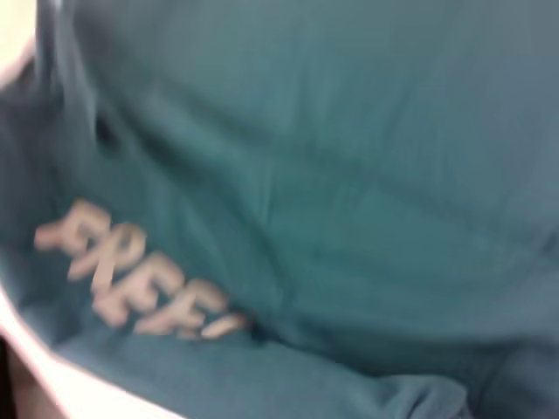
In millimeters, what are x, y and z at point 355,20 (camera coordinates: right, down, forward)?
(43, -116, 323)

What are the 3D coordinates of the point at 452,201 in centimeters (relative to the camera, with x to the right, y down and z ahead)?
(8.9, -0.5, 28.0)

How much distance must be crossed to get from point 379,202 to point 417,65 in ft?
0.262

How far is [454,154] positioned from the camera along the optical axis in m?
0.283

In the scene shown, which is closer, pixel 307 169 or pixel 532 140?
pixel 532 140

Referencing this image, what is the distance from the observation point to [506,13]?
0.281 m

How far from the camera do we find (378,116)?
1.007ft

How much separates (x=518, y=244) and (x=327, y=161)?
115 mm

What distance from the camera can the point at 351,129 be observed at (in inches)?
12.37

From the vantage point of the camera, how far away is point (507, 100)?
0.900ft

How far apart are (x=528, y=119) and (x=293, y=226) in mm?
140

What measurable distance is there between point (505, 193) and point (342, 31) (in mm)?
139

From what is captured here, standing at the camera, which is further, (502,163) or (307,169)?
(307,169)

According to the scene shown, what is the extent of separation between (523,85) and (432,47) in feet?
0.177

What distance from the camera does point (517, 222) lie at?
0.264m

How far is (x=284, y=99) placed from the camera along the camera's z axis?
33.9 cm

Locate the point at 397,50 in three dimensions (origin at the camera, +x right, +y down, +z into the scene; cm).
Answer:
(6.5, -9.3, 30.7)

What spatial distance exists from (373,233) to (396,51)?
106mm

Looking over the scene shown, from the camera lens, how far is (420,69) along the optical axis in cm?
29.9

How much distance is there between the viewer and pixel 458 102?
0.286 meters
